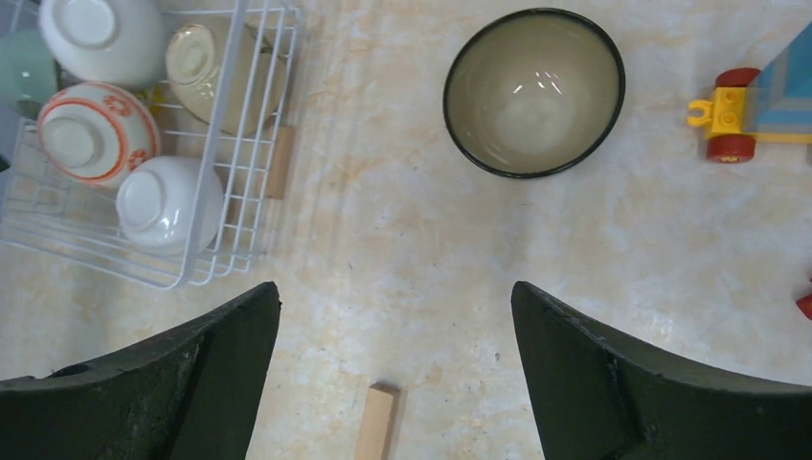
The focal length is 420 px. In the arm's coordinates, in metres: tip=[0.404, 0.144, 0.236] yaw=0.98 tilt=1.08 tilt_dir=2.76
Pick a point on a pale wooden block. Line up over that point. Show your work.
Pale wooden block: at (376, 423)
Going straight down, the gripper lands at: (489, 298)
Error right in the picture ≈ -0.099 m
Error up in the picture ≈ -0.107 m
Picture right, in the arm's axes = (cos(yaw), sin(yaw)) = (cos(0.98), sin(0.98)) = (0.557, 0.830)
Picture up, in the arm's axes = (-sin(yaw), cos(yaw)) = (-0.830, 0.557)
Move = error right × picture right + error up × picture up = -0.099 × (0.557, 0.830) + (-0.107) × (-0.830, 0.557) = (0.034, -0.142) m
Target = tip + move = (0.404, 0.144) + (0.034, -0.142) = (0.438, 0.002) m
Distance to move = √(0.034² + (-0.142)²) = 0.146 m
Lined up already (within 0.02 m)? 0.146 ≥ 0.02, so no
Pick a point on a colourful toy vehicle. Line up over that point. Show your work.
Colourful toy vehicle: at (756, 105)
Going straight down, the gripper lands at: (489, 298)
Error right in the picture ≈ 0.178 m
Error up in the picture ≈ 0.118 m
Picture right, in the arm's axes = (cos(yaw), sin(yaw)) = (cos(0.98), sin(0.98)) = (0.557, 0.830)
Picture up, in the arm's axes = (-sin(yaw), cos(yaw)) = (-0.830, 0.557)
Move = error right × picture right + error up × picture up = 0.178 × (0.557, 0.830) + 0.118 × (-0.830, 0.557) = (0.001, 0.213) m
Target = tip + move = (0.404, 0.144) + (0.001, 0.213) = (0.405, 0.357) m
Distance to move = √(0.001² + 0.213²) = 0.213 m
Lined up already (within 0.02 m)? 0.213 ≥ 0.02, so no
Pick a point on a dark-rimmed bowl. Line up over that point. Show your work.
Dark-rimmed bowl: at (533, 91)
Going straight down, the gripper lands at: (489, 298)
Error right in the picture ≈ 0.044 m
Error up in the picture ≈ 0.170 m
Picture right, in the arm's axes = (cos(yaw), sin(yaw)) = (cos(0.98), sin(0.98)) = (0.557, 0.830)
Picture up, in the arm's axes = (-sin(yaw), cos(yaw)) = (-0.830, 0.557)
Move = error right × picture right + error up × picture up = 0.044 × (0.557, 0.830) + 0.170 × (-0.830, 0.557) = (-0.117, 0.131) m
Target = tip + move = (0.404, 0.144) + (-0.117, 0.131) = (0.287, 0.275) m
Distance to move = √((-0.117)² + 0.131²) = 0.176 m
Lined up already (within 0.02 m)? 0.176 ≥ 0.02, so no
